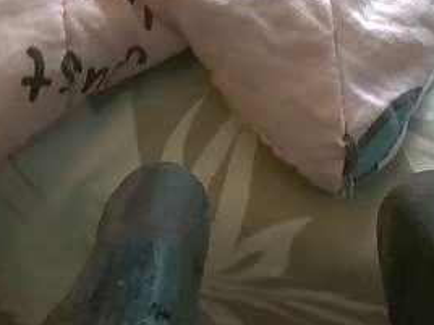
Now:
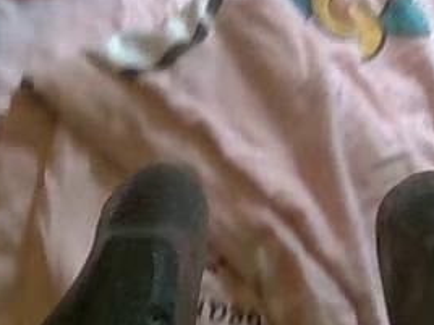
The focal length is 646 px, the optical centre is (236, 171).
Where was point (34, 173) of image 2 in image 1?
out of view
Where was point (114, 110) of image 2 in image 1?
out of view
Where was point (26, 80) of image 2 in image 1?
out of view
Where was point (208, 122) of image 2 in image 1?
out of view
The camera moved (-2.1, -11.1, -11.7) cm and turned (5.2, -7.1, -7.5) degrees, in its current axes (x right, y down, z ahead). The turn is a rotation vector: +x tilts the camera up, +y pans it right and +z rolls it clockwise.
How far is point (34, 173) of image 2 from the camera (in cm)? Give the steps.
Match in image 1: out of view, so can't triangulate
Depth by eye ≈ 33.2 cm
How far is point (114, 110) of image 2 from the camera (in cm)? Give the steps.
Match in image 1: out of view, so can't triangulate
Depth by eye ≈ 32.6 cm
